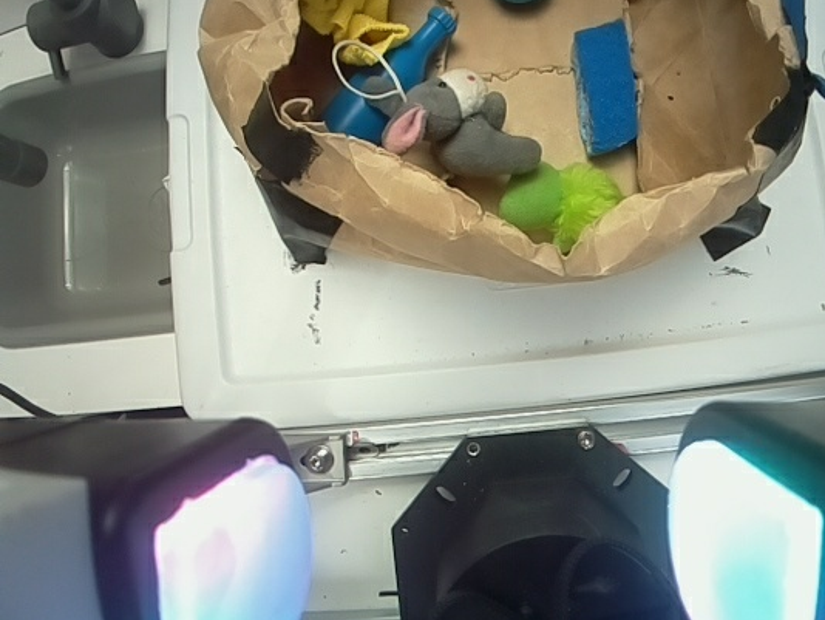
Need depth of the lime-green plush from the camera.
Approximately 9.7 inches
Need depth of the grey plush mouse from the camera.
Approximately 9.0 inches
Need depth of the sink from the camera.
Approximately 14.7 inches
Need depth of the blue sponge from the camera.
Approximately 10.3 inches
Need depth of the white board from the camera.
Approximately 10.9 inches
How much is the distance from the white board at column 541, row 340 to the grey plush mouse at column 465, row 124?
Approximately 4.8 inches
